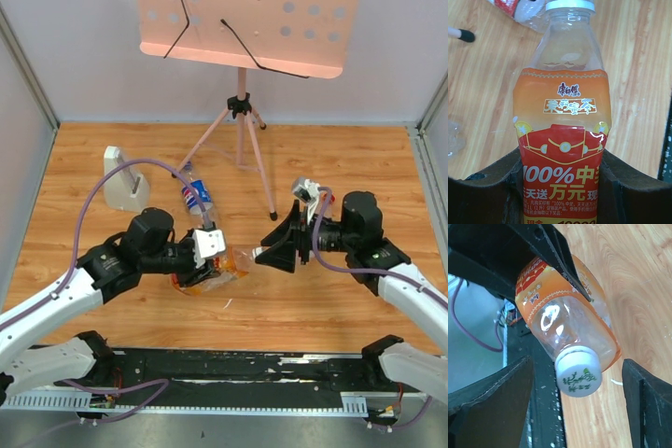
lens-to-white cap at pixel (x=578, y=376) distance ... 141 mm.
camera-to-surface at (x=615, y=277) distance ... 452 mm.
estimated depth of the surface at (x=480, y=274) ... 194 mm.
d(the surface at (x=539, y=348), the white cap at pixel (x=578, y=376)) ... 344 mm.
more remote of the surface at (x=539, y=348) and the surface at (x=565, y=304) ... The surface at (x=539, y=348).
the surface at (x=667, y=428) camera range ... 61 mm.
camera depth of the surface at (x=624, y=257) ... 464 mm.
